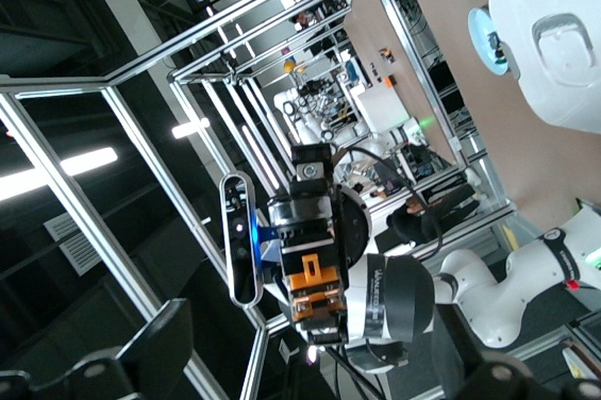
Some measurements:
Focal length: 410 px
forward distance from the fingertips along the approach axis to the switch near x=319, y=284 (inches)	2.0
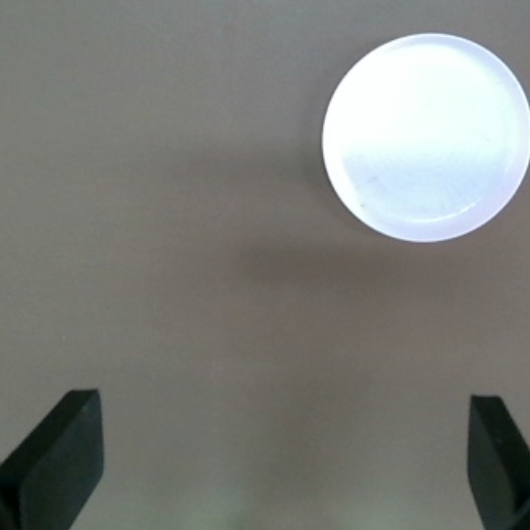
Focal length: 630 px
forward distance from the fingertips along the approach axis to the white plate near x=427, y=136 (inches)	16.1
